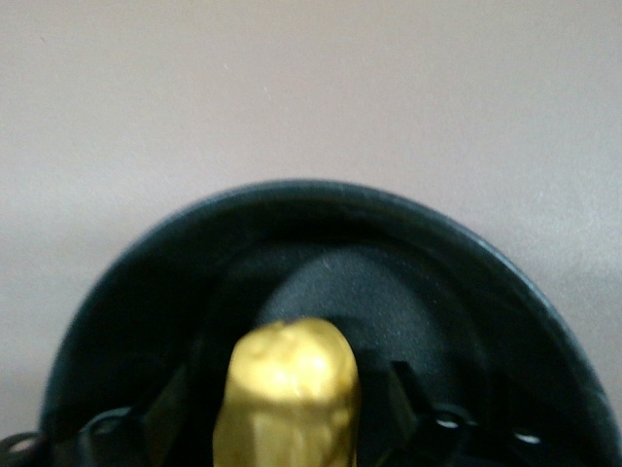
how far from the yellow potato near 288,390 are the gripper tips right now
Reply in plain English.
From the fingertips, the distance to the yellow potato near 288,390 comes to 0.023 meters.
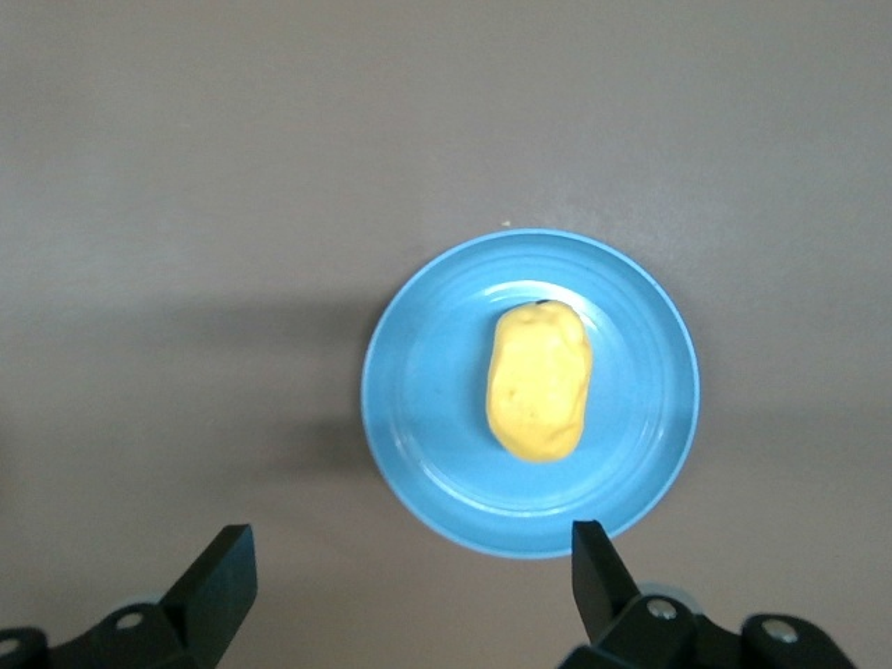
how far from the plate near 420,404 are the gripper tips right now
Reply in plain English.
From the fingertips, the distance to the plate near 420,404 comes to 0.169 meters.
